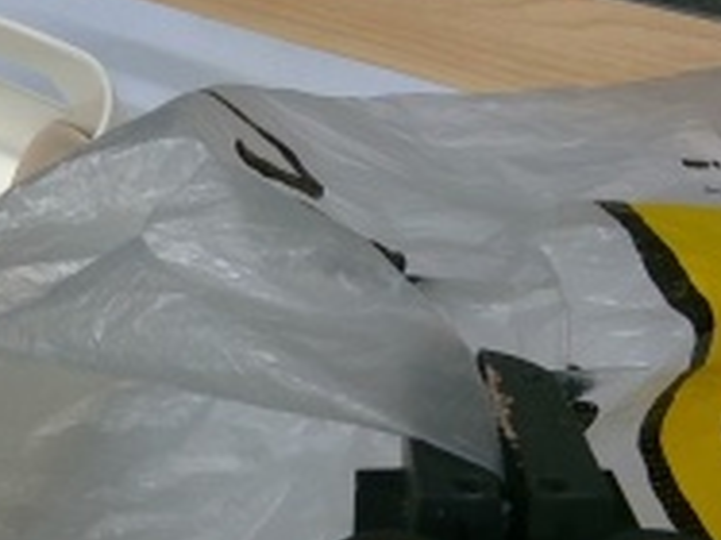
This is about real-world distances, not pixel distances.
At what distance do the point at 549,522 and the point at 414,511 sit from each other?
0.042 ft

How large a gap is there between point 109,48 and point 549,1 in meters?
0.221

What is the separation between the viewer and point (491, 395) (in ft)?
0.315

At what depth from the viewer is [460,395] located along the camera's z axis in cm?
9.7

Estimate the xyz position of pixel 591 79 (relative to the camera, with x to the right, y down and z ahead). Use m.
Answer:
(0.106, -0.086, 0.386)

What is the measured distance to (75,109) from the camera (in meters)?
0.332

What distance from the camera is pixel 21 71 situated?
1.158 ft

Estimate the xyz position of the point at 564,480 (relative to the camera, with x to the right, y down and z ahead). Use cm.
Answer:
(1.9, 2.0, 7.6)

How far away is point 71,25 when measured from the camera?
1.499 feet

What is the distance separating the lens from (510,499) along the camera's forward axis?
79 millimetres

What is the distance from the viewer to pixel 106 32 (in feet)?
1.466

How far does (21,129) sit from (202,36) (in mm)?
101

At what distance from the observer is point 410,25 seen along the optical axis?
42.9 centimetres

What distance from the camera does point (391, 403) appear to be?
99mm

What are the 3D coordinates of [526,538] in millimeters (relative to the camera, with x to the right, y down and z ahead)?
(15, 24, 73)
